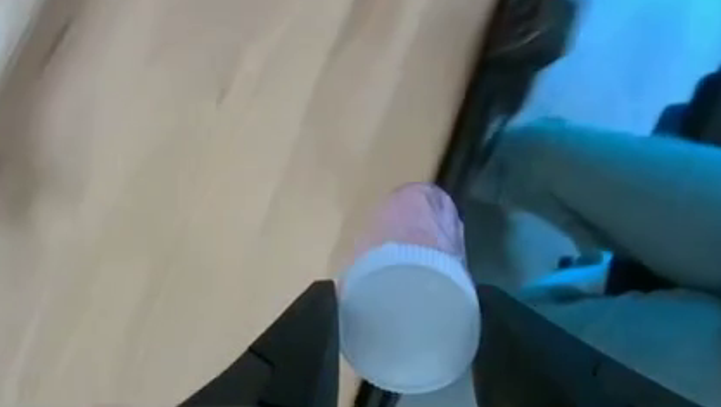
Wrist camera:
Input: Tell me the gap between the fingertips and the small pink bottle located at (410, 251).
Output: 19 millimeters
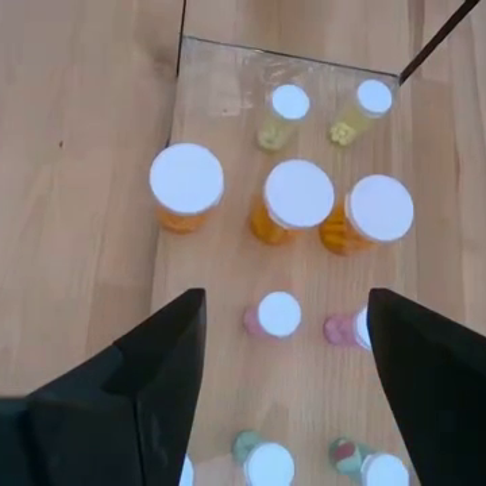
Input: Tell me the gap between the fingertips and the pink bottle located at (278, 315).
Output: 156 millimeters
